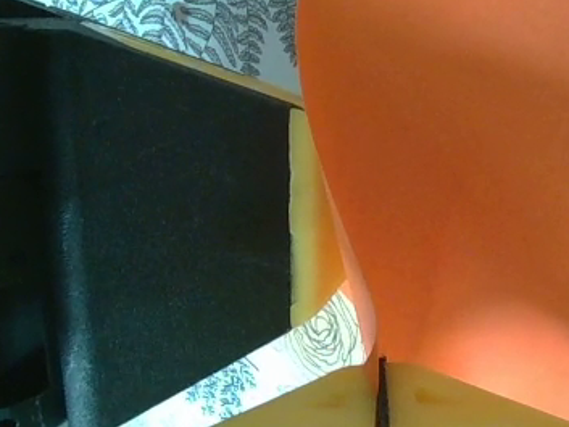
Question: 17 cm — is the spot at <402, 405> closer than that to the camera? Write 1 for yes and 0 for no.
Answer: 1

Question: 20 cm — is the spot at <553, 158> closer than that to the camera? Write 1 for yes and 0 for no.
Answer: 1

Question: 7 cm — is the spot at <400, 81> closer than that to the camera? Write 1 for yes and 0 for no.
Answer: 0

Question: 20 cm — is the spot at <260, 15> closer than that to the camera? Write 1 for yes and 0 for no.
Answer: 1

